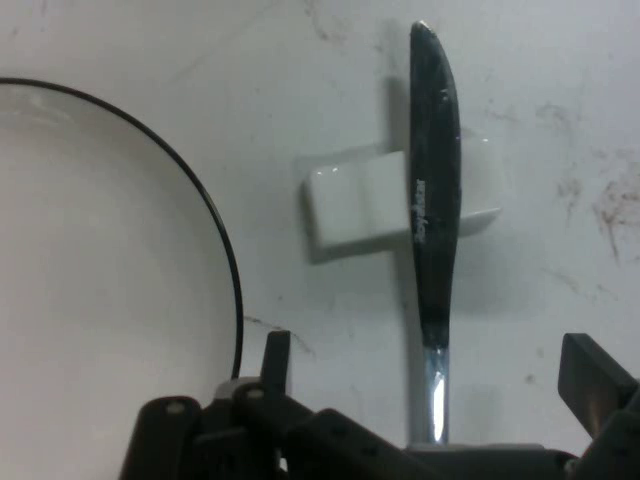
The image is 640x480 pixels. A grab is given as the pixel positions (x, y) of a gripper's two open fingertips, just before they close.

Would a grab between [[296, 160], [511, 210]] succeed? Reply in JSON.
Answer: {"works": true}

